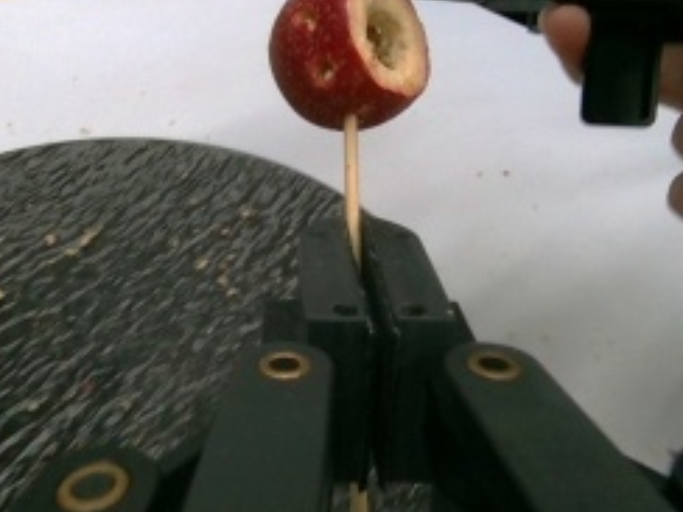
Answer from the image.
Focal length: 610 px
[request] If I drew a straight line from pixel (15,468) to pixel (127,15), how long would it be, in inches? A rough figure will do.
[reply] 12
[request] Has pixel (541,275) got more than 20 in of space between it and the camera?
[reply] No
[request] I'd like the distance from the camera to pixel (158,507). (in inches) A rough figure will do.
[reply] 2
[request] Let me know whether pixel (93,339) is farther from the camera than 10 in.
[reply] No
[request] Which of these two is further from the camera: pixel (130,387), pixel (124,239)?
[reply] pixel (124,239)
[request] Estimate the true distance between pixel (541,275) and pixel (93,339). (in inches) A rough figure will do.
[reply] 7
